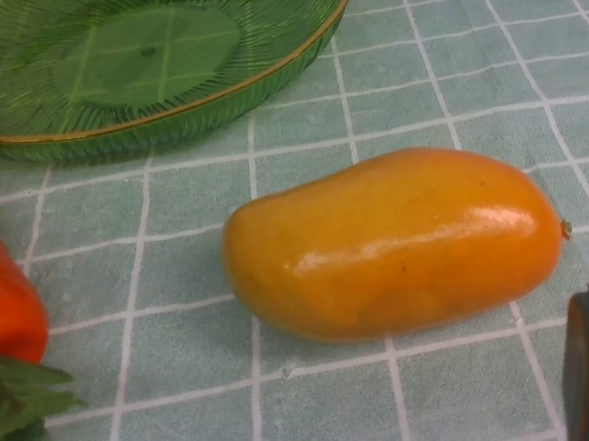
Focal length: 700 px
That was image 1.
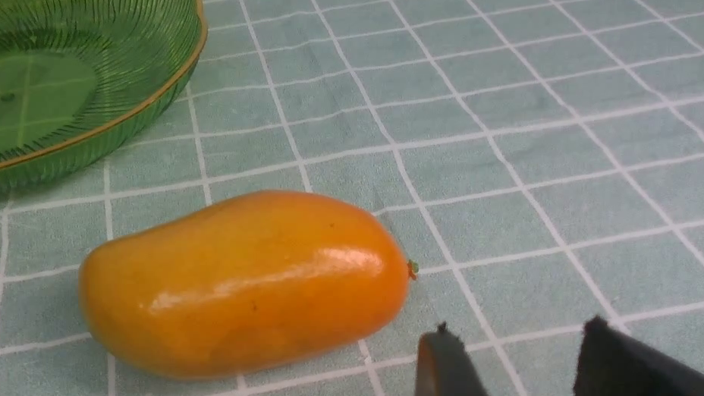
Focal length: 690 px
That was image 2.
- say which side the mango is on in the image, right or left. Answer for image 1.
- Right.
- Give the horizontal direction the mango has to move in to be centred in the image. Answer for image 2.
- Right.
